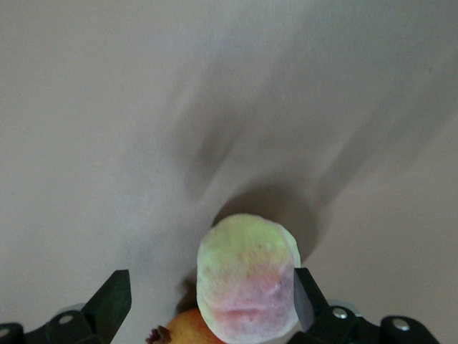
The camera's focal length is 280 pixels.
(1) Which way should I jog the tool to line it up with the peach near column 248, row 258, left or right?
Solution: Right.
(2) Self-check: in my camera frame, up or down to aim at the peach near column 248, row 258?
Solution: Up.
